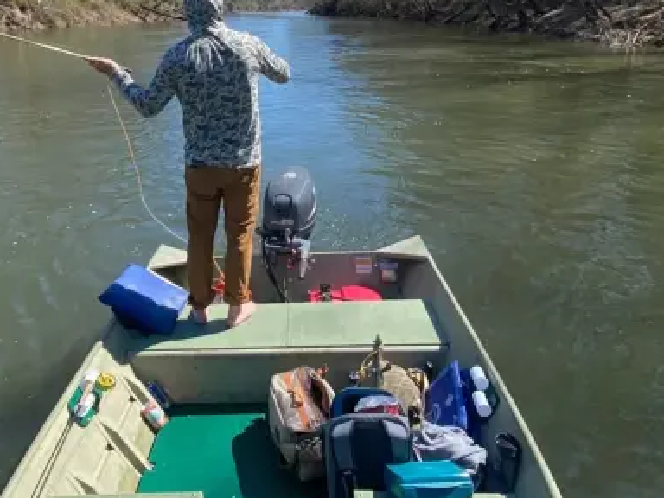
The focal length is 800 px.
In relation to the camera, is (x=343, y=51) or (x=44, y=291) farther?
(x=343, y=51)

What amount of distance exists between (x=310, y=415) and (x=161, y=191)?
685 cm

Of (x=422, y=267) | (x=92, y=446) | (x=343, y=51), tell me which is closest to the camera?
(x=92, y=446)

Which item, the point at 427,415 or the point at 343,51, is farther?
the point at 343,51

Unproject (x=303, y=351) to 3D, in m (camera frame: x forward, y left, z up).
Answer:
(4.63, 0.17, -0.59)

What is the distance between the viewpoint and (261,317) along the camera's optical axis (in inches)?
198

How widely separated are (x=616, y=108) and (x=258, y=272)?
12.5 m

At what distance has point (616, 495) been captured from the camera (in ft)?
15.4

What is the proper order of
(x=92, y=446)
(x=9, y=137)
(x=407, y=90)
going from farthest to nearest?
(x=407, y=90) → (x=9, y=137) → (x=92, y=446)

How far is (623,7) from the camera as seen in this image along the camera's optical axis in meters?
32.6

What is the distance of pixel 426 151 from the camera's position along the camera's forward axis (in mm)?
12847

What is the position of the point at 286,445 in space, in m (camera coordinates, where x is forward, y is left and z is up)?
(4.05, 0.23, -0.99)

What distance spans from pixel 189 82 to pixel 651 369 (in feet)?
13.2

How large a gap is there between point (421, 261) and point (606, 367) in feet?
5.14

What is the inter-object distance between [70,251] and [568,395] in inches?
199

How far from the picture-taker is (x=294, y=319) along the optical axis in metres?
5.00

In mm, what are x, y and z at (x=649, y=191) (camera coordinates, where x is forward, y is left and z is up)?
(10600, -4058, 750)

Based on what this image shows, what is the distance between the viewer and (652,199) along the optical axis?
1021 centimetres

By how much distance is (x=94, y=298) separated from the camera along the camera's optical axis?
277 inches

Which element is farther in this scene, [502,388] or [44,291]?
[44,291]

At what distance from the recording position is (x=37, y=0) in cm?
4357

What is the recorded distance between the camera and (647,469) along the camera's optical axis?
16.3 feet

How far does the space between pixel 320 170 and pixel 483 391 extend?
7.79 m
